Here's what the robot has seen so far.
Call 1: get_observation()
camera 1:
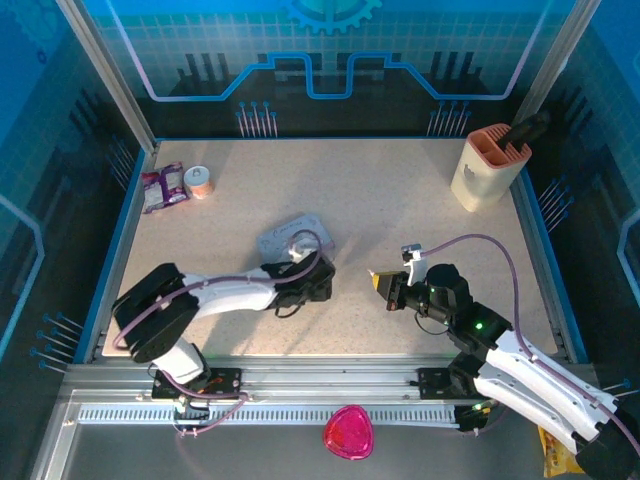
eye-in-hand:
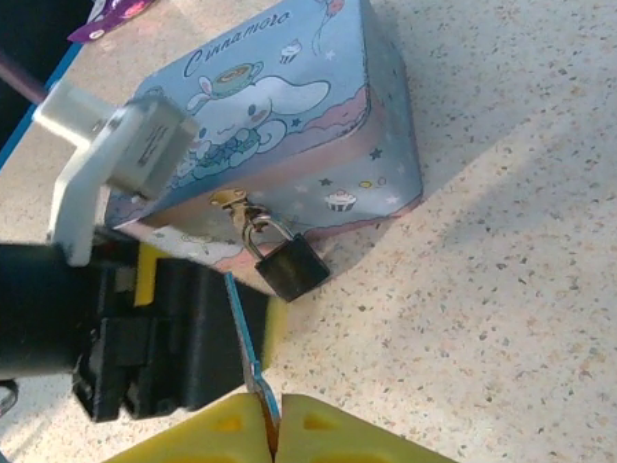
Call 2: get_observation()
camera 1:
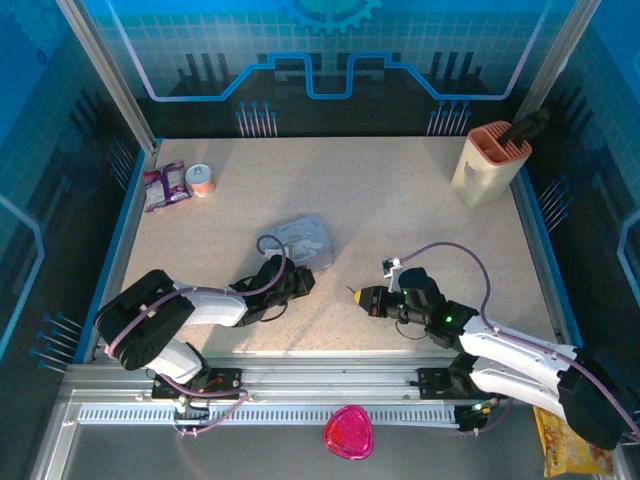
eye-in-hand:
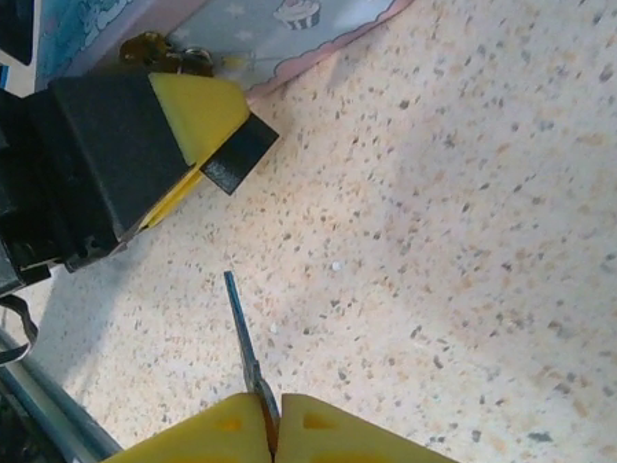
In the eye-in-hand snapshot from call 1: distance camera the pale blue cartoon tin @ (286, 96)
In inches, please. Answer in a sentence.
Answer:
From the lens, the pale blue cartoon tin @ (286, 96) is about 10.0 inches away.
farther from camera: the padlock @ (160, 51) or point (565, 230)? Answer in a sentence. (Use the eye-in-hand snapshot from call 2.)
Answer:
As for the padlock @ (160, 51) and point (565, 230), the farther away is the padlock @ (160, 51).
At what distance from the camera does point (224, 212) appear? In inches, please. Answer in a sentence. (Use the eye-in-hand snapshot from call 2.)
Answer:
Judging by eye, point (224, 212) is 10.0 inches from the camera.
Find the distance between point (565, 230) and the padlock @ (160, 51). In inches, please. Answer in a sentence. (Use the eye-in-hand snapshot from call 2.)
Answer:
The segment joining point (565, 230) and the padlock @ (160, 51) has a length of 5.7 inches.
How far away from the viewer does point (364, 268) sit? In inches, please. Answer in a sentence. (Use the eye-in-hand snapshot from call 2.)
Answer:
The distance between the lens and point (364, 268) is 7.6 inches.
